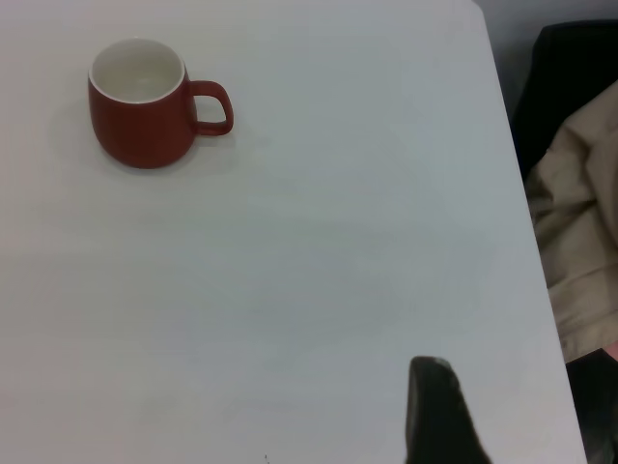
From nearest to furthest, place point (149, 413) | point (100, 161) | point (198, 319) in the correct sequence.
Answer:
point (149, 413), point (198, 319), point (100, 161)

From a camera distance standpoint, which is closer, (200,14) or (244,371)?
(244,371)

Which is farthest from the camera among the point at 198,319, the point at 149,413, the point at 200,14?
the point at 200,14

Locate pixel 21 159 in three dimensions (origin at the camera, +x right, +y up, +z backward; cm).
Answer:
(-25.4, 7.0, -53.3)

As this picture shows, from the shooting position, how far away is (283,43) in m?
0.649

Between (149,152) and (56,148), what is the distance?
0.098 metres

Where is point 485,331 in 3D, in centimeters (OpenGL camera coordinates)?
(15.5, -8.0, -50.4)

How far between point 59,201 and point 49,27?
0.716 ft

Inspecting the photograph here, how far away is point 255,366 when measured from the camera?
1.524ft

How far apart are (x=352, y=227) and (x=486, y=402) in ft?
0.609

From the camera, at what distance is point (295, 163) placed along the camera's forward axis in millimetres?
569

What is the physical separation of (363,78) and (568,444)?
402mm

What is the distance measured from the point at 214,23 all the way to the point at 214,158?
0.604ft

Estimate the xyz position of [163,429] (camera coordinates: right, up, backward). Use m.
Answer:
(-0.102, -0.141, -0.433)

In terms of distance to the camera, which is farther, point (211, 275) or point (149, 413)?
point (211, 275)

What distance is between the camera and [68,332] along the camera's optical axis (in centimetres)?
46.1

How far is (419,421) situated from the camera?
9.6 centimetres

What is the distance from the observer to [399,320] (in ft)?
1.636

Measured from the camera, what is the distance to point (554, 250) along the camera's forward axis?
2.193 ft

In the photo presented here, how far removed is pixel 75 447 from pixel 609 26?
67.8 centimetres

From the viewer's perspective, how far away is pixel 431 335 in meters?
0.496

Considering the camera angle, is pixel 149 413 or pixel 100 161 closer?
pixel 149 413

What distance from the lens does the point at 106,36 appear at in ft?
2.037
